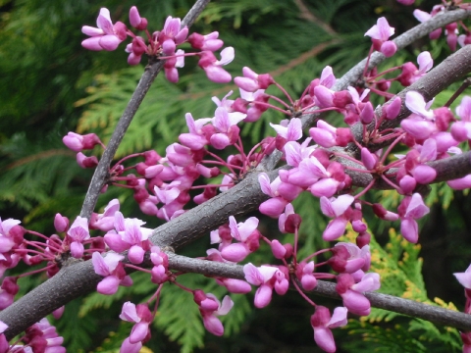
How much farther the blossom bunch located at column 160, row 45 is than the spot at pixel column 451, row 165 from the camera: 64 mm.
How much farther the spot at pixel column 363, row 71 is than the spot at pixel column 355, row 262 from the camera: 49 mm.
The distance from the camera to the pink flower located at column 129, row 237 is 193 mm.
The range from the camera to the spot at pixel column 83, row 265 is 204 mm.
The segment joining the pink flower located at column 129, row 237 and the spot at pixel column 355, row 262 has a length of 56 mm.
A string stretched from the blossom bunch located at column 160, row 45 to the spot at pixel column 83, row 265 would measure 71 mm.
